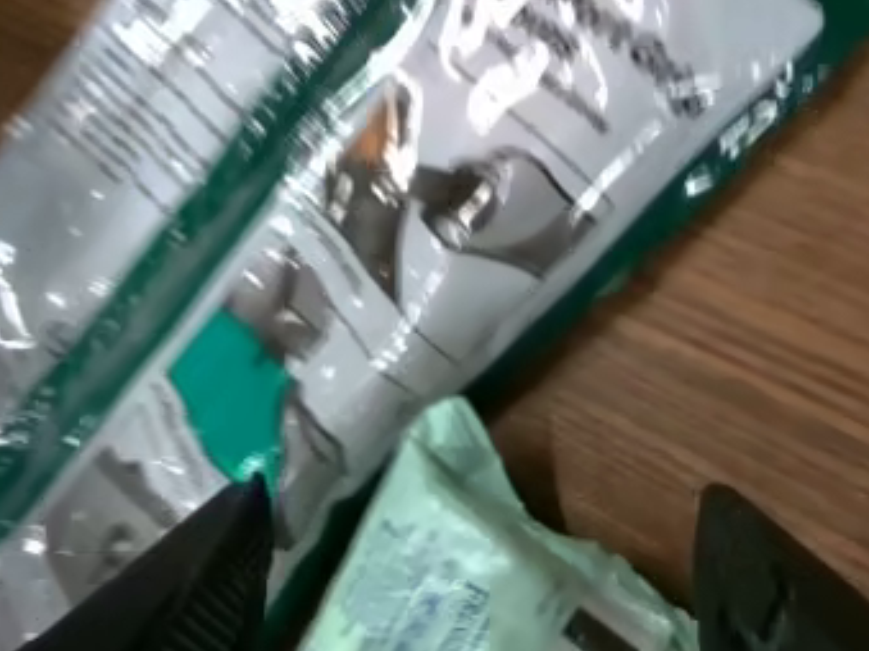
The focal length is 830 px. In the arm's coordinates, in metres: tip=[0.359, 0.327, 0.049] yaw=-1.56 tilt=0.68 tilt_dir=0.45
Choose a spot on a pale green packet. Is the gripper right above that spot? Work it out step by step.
Pale green packet: at (467, 580)
Going straight down, the gripper lands at: (591, 466)
Offset right in the picture ≈ -0.016 m
Offset up in the picture ≈ -0.017 m
Picture right, in the arm's axes = (cos(yaw), sin(yaw)) = (cos(-1.56), sin(-1.56)) = (0.011, -1.000)
Picture up, in the arm's axes = (-sin(yaw), cos(yaw)) = (1.000, 0.011)
Move = offset right × picture right + offset up × picture up = -0.016 × (0.011, -1.000) + (-0.017) × (1.000, 0.011) = (-0.017, 0.016) m
New position = tip + move = (0.359, 0.327) + (-0.017, 0.016) = (0.342, 0.343) m
Distance to move = √((-0.017)² + 0.016²) = 0.023 m
Lined up (within 0.02 m)? 0.023 ≥ 0.02, so no
